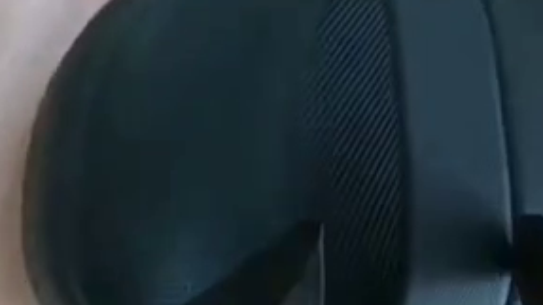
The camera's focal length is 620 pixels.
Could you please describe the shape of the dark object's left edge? Rounded and curved
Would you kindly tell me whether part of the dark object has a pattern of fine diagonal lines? Yes, one section of it has fine diagonal lines.
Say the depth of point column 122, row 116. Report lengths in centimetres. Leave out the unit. 10.3
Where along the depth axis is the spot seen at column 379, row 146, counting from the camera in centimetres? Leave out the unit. 10.2
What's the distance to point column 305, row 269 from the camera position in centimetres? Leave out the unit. 8.6
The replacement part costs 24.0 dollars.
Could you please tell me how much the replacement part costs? The replacement part costs 24.0 dollars.
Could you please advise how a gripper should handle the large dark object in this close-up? Please approach it slowly and grip it gently, since it is very close to the camera.
